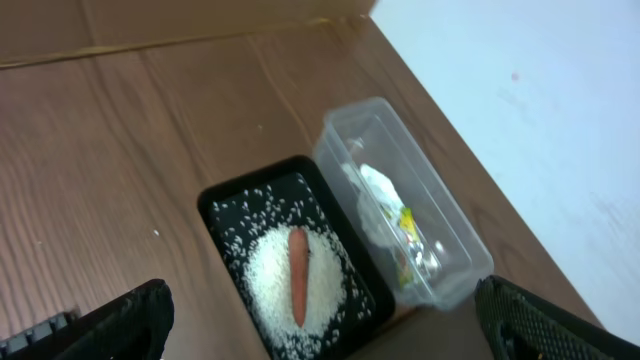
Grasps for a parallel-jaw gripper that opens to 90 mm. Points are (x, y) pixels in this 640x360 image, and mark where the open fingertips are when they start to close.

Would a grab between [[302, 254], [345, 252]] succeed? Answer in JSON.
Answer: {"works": false, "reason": "finger_hits_object"}

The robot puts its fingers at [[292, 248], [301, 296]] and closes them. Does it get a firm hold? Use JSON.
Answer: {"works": false, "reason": "too_narrow"}

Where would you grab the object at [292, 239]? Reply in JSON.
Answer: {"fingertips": [[281, 276], [312, 275]]}

